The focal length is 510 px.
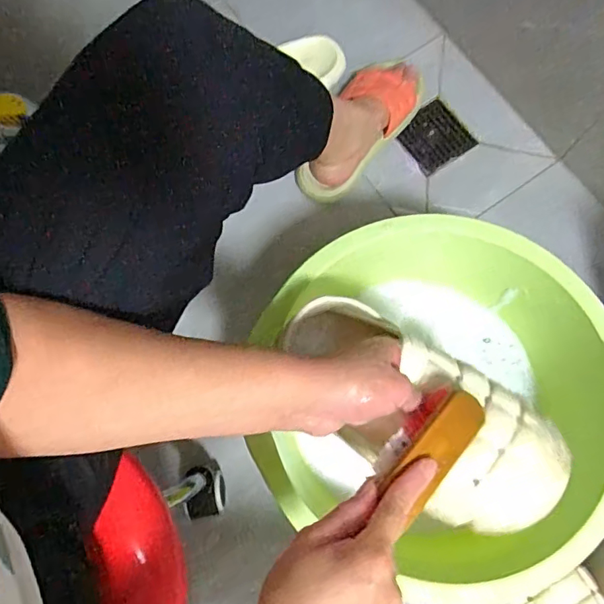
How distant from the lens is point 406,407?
1.247 feet

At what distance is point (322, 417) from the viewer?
0.36 meters

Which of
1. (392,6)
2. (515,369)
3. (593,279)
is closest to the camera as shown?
(515,369)

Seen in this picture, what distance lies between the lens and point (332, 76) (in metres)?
0.78

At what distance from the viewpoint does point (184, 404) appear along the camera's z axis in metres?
0.31

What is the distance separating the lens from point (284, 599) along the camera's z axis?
28.8 cm

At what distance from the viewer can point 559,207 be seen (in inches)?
29.39

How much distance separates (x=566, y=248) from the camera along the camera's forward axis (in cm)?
74.3

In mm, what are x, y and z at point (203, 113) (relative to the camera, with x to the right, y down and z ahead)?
(-70, -134, 362)

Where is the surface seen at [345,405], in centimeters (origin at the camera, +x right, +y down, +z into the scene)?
(3.1, 7.3, 35.8)

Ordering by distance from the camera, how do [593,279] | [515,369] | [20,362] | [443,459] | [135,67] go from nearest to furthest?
[20,362] → [135,67] → [443,459] → [515,369] → [593,279]

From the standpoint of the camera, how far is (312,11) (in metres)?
0.84

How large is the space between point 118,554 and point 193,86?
0.36 meters

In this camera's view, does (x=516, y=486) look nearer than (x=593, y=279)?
Yes

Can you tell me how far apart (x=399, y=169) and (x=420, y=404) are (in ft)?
1.52

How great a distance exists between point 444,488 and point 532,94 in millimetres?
552

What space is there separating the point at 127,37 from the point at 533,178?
2.087 feet

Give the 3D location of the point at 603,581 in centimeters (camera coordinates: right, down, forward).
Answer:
(33.1, 30.7, 55.9)

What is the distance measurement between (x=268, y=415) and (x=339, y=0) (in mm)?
757

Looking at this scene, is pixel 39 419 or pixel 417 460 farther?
pixel 417 460

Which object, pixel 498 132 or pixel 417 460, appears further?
pixel 498 132

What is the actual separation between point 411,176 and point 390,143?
0.190ft

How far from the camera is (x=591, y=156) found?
0.72m
